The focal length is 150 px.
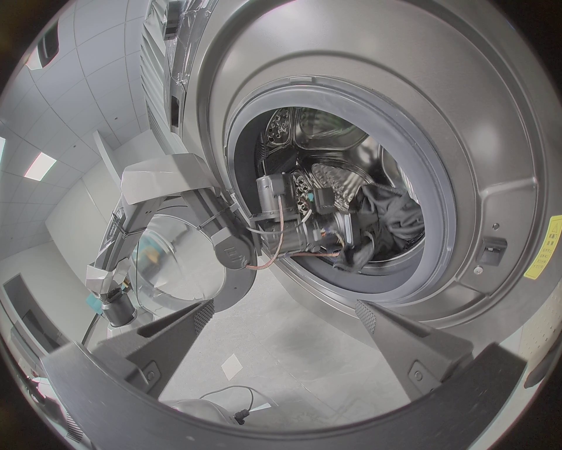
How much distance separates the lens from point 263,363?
1.481 ft

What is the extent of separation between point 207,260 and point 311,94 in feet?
1.317

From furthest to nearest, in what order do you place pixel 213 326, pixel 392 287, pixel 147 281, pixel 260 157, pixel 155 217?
1. pixel 213 326
2. pixel 147 281
3. pixel 155 217
4. pixel 260 157
5. pixel 392 287

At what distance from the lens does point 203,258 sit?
0.365 metres

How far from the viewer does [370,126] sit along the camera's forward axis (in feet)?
0.238

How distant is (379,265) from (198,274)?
1.459 feet

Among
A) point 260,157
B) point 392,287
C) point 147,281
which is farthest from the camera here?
point 147,281

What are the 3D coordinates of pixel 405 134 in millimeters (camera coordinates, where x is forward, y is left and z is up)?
(62, -68, 50)

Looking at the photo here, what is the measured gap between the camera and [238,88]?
0.396 feet

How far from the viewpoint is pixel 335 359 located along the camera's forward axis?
371mm

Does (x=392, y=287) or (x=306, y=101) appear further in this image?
(x=392, y=287)

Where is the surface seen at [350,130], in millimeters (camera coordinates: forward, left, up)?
(319, -169, 230)

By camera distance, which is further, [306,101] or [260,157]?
[260,157]

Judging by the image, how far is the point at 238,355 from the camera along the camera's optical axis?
1.678ft

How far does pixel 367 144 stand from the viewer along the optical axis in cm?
30.9

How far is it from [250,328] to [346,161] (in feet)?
2.513

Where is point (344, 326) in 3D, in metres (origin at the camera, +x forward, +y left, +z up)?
(0.375, -0.183, -0.300)

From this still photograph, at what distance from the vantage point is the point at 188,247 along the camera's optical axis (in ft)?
1.137

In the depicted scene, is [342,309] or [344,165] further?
[344,165]

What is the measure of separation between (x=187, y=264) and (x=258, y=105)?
41.2 centimetres

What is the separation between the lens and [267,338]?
0.539 metres

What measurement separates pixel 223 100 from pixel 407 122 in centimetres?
18.9

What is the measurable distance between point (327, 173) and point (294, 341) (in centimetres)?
61.6
